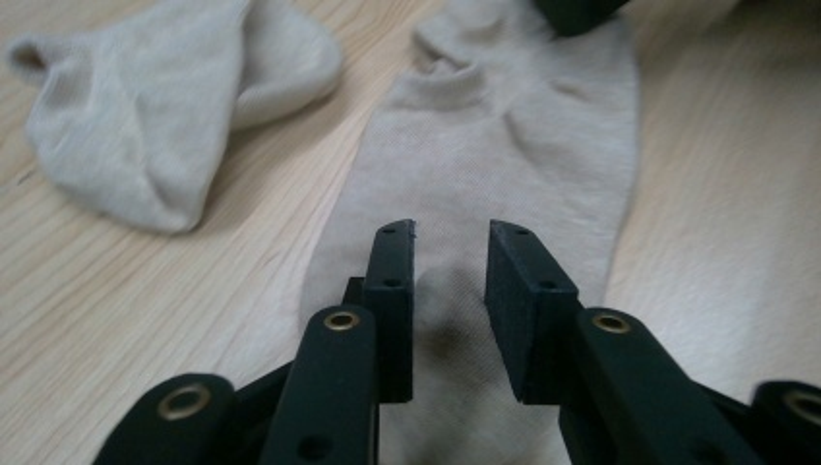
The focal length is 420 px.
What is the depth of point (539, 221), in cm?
11.0
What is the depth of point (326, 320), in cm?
6.9
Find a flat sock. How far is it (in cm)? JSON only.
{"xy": [504, 146], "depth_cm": 12.6}
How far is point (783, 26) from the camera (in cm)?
16.4
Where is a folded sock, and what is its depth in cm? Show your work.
Pixel: (165, 107)
Opposite edges: (35, 150), (340, 74)
Size in pixels = √((340 − 35)² + (150 − 74)²) = 314 px
True size ≈ 9.9 cm
Distance = focal length × true size / size in pixels = 420 × 9.9 / 314 = 13.2 cm
